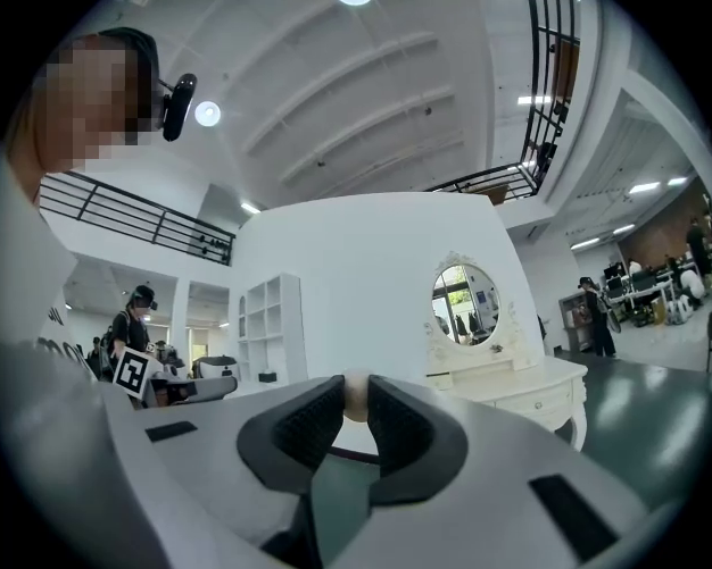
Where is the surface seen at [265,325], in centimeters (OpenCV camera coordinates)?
(-95.7, 43.0, 166.3)

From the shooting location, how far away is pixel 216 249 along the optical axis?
127.41 inches

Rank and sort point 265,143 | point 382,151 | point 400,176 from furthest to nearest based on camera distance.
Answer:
1. point 400,176
2. point 382,151
3. point 265,143

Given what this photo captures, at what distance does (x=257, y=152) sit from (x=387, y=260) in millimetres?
5610

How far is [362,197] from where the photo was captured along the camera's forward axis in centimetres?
177.3

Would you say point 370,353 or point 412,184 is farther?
point 412,184

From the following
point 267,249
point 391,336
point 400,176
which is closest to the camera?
point 391,336

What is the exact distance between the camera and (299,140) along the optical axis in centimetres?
403.6

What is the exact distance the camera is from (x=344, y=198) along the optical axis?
1.907 meters

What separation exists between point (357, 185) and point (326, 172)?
1.253m

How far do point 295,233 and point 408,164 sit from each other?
5.459 m

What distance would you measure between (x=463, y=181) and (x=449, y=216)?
2.792m

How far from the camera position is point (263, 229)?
105.11 inches

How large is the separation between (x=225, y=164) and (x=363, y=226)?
477.4 cm

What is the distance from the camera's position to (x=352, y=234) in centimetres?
170.3

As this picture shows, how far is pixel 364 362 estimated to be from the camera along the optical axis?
1.329 meters

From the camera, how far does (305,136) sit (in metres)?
3.982

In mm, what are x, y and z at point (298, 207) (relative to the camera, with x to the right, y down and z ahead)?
(-840, -1133, 2317)

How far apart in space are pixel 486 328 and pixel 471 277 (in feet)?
1.220

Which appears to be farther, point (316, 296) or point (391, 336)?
point (316, 296)

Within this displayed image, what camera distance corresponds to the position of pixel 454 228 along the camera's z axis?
1.235 metres

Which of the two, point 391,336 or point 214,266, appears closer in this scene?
point 391,336

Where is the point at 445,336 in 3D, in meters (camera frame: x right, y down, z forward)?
(0.612, 0.358, 1.064)
